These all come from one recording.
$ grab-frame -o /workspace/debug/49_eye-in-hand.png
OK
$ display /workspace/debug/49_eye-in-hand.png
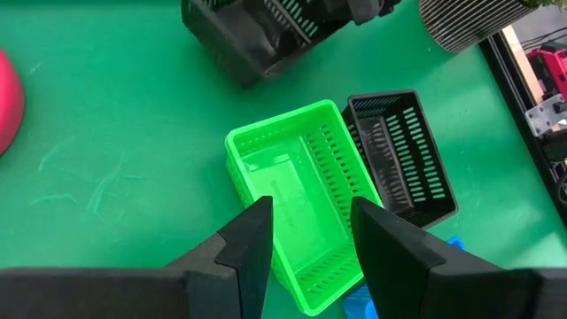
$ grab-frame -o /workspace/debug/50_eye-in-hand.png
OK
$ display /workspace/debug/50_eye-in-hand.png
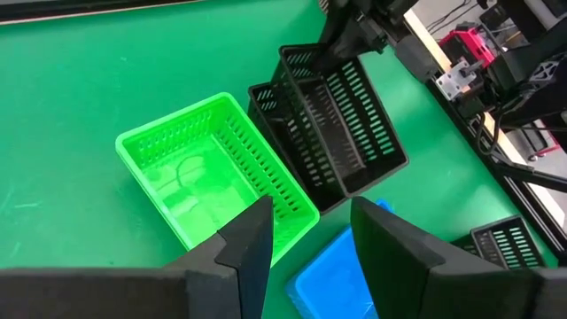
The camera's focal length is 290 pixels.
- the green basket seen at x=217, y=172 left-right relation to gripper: Left.
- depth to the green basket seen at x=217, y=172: 30 centimetres.
